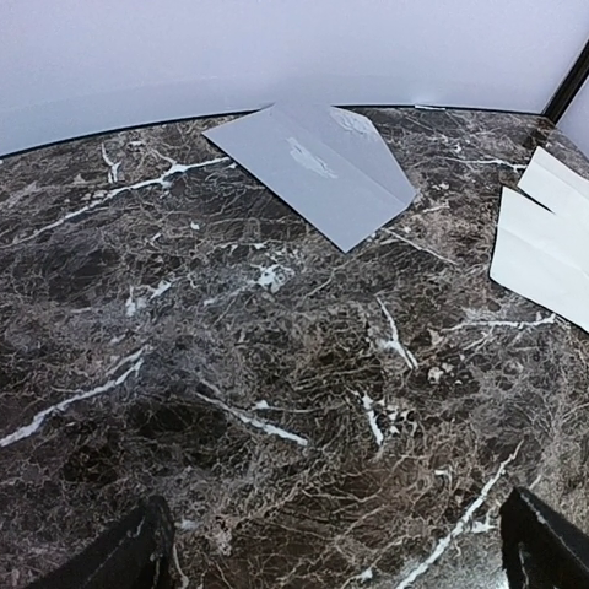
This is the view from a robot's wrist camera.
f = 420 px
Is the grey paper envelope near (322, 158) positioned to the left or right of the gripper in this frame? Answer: left
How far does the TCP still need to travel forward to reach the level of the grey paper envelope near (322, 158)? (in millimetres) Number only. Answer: 413
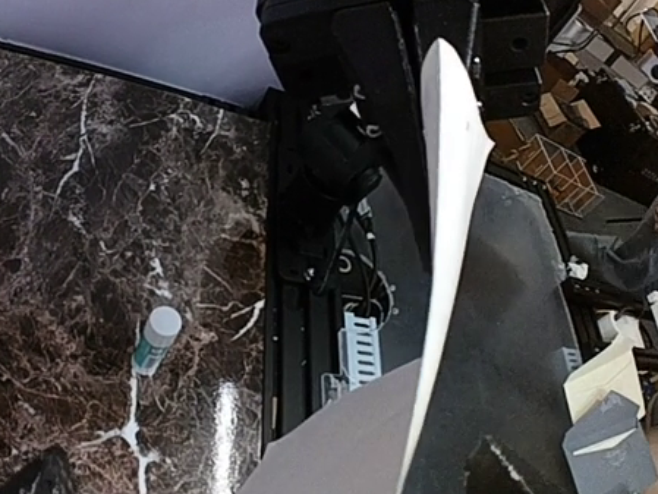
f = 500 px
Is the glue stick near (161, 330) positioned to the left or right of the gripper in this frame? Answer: left
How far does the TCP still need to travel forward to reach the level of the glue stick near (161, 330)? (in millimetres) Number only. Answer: 211
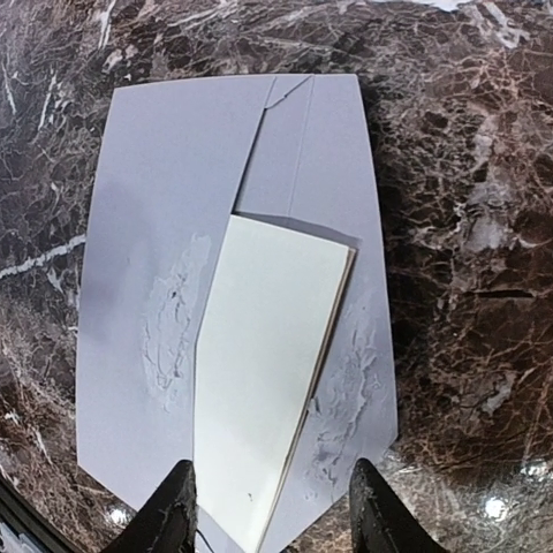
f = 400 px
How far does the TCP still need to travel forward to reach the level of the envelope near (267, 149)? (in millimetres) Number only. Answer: 84
